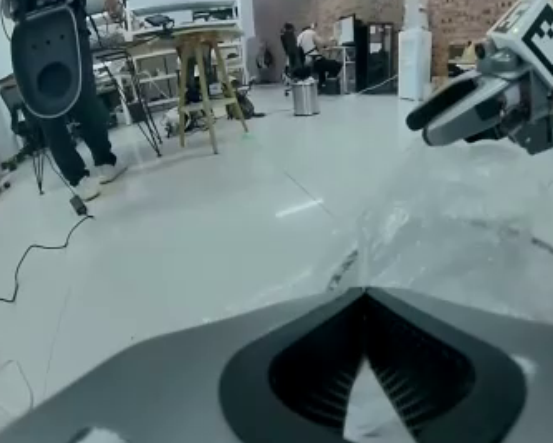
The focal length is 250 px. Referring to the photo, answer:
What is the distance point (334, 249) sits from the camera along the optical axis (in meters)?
0.632

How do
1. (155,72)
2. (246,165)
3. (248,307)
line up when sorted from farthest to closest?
1. (155,72)
2. (246,165)
3. (248,307)

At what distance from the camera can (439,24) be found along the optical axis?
1.891 metres

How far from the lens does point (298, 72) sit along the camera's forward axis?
321.5cm

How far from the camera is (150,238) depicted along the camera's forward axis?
861 mm

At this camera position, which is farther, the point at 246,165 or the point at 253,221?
the point at 246,165

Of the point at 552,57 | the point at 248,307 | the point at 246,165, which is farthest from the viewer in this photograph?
the point at 246,165

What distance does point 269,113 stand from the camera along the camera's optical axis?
2.489m

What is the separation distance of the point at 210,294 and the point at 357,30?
3862 millimetres

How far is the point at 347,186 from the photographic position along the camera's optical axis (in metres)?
0.899

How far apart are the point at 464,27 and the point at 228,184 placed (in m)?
2.863

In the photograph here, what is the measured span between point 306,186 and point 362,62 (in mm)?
3214

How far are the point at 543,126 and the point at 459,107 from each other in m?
0.103

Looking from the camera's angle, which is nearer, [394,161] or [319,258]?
[319,258]

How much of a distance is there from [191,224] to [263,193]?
10.98 inches

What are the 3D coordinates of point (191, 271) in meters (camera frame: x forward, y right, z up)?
(0.685, -0.219, -0.129)

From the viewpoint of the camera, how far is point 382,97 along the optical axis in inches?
107.50

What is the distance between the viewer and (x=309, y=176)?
1.031 m

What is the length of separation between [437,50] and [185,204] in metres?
3.099

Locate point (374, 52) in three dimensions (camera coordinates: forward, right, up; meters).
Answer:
(2.769, 1.219, 2.342)

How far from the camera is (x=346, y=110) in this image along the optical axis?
7.195 feet

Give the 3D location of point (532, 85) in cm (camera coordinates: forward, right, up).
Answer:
(12.1, 21.7, 11.5)
